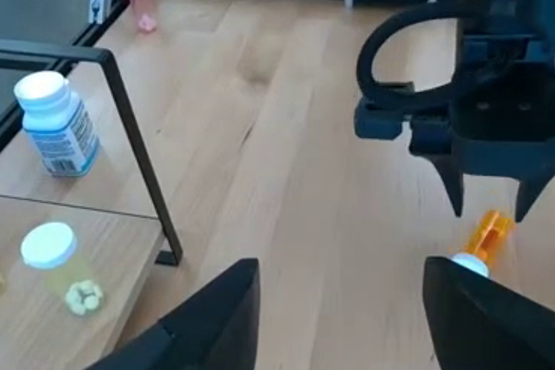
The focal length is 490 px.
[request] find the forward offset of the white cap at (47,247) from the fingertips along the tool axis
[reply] 13.4 centimetres.
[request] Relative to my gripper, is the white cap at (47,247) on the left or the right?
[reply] Left.
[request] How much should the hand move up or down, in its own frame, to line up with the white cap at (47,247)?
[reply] Down 5.9 centimetres.
